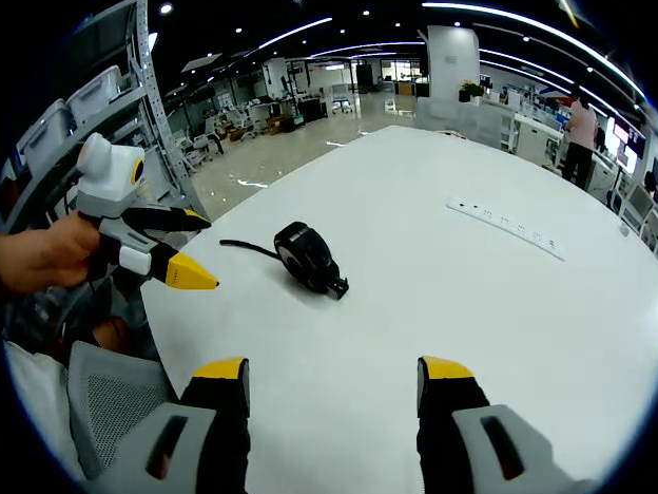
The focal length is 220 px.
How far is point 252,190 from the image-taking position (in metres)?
2.447

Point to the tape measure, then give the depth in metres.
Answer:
[306,255], 0.273 metres

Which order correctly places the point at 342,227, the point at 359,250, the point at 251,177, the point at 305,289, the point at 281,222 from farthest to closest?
the point at 251,177, the point at 281,222, the point at 342,227, the point at 359,250, the point at 305,289

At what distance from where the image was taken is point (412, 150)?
2.171 feet

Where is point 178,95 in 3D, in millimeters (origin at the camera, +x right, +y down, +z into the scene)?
(-4012, -4047, 3871)

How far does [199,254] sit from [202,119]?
6.211 m

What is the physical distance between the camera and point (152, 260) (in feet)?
0.513

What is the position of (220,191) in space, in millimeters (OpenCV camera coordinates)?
(-1422, -735, 2636)

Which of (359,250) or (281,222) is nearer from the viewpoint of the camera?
(359,250)

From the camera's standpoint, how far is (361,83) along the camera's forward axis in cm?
495.0

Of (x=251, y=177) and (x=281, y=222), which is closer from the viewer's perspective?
(x=281, y=222)

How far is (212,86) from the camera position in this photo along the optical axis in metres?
4.311

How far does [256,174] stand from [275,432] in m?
2.994

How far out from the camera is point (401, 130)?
865 mm

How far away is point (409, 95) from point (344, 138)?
3159mm

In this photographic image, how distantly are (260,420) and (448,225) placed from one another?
423 mm

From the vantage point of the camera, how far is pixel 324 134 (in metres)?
3.713

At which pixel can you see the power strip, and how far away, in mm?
(506, 227), 343 mm

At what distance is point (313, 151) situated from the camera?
3093mm
